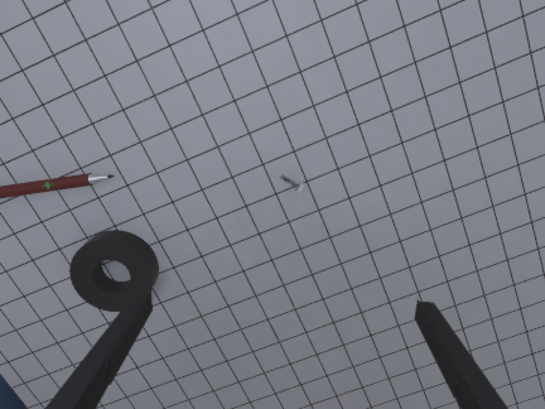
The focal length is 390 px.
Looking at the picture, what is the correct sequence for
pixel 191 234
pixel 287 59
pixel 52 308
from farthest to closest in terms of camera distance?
pixel 52 308 → pixel 191 234 → pixel 287 59

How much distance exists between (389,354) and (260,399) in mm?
138

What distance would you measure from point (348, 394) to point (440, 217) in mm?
204

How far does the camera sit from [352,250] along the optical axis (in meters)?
0.348

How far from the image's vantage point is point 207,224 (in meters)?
0.340

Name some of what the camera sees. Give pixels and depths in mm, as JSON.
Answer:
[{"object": "bolt", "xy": [293, 183], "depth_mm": 321}, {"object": "pen", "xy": [38, 186], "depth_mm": 318}]

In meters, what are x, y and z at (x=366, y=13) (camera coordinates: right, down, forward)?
(0.069, -0.141, 0.283)

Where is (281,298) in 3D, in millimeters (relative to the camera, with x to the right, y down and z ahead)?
(9, 87, 365)

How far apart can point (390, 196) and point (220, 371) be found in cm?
23.8

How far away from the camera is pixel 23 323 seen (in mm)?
374

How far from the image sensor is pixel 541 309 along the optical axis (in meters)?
0.369

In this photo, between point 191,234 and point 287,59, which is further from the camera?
point 191,234

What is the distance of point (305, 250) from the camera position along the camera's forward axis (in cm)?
34.8

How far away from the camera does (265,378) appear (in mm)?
395

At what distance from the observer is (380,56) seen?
29.3cm

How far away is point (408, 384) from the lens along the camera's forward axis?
1.306ft

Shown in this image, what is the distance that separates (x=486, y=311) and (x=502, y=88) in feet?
0.668
